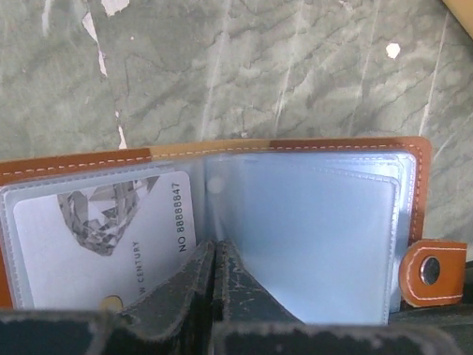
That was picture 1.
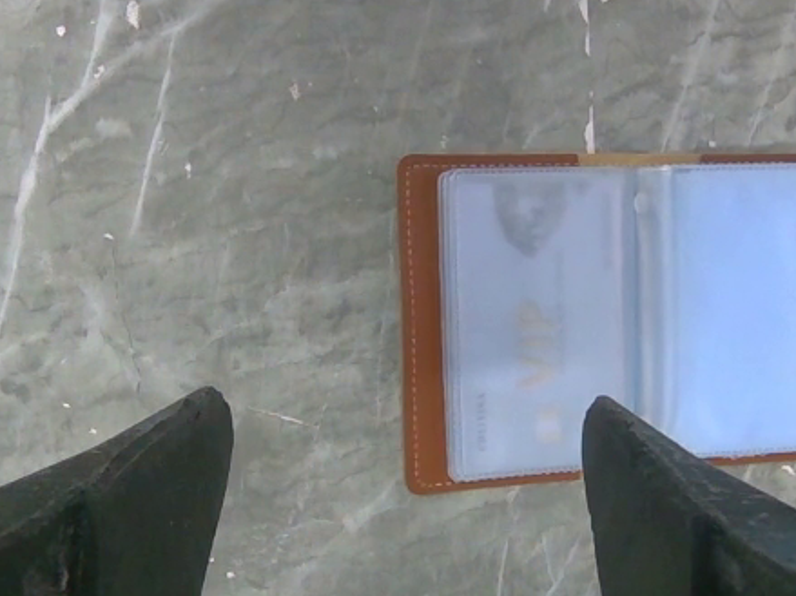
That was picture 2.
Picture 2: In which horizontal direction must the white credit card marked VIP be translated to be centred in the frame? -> left
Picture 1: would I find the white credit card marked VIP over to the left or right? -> left
